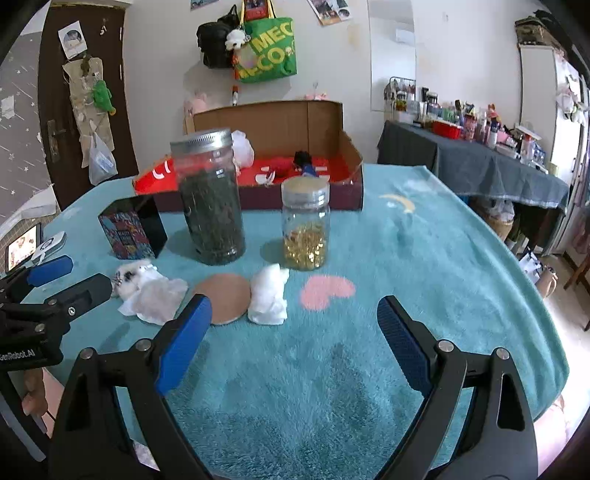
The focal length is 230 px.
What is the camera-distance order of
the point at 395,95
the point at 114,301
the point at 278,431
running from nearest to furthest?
the point at 278,431
the point at 114,301
the point at 395,95

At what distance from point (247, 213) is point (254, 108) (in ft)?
0.982

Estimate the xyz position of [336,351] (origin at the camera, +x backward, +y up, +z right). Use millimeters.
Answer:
(-141, -80, 30)

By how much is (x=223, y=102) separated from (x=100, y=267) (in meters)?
1.341

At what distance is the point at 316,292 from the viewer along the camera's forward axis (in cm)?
18.9

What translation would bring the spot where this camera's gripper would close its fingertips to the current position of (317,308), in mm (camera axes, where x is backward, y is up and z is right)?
(-45, -21, 18)

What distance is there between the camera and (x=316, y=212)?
184 mm

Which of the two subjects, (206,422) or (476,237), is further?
(476,237)

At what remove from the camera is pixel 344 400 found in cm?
11.0

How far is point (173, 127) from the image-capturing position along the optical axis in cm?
131.4

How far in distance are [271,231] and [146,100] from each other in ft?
5.573

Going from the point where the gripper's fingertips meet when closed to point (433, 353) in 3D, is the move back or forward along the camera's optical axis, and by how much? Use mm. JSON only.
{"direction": "back", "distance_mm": 68}

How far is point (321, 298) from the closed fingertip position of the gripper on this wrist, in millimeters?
60

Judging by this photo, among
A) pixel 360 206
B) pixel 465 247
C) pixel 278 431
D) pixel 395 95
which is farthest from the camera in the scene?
pixel 395 95

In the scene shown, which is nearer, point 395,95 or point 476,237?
point 476,237

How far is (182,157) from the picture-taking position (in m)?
0.162

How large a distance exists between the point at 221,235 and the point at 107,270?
6.70 inches

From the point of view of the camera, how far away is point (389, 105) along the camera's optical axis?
44.11 inches

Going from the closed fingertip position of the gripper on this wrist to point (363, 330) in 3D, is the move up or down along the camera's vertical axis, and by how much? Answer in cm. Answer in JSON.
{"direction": "down", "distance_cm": 3.3}

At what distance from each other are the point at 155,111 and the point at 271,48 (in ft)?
3.152

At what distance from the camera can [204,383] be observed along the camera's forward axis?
4.72 inches

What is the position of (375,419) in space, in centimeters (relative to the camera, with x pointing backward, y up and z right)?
(-9.6, -10.9, 4.9)

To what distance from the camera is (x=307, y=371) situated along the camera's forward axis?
13.0 centimetres

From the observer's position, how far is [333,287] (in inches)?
7.58

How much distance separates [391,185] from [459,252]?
0.661 ft

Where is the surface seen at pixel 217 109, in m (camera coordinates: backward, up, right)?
(-0.458, 0.299, -0.179)

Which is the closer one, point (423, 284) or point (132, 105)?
point (423, 284)
